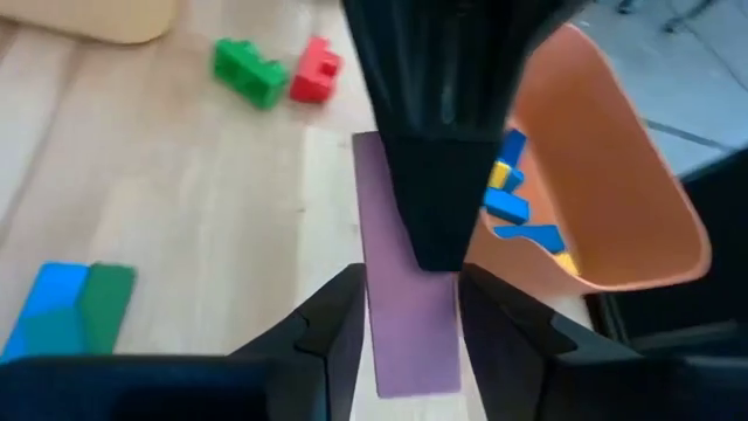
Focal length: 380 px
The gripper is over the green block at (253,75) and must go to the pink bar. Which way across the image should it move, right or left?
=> Right.
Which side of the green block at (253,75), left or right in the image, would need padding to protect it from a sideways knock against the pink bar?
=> Right.
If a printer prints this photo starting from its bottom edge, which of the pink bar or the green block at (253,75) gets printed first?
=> The pink bar.
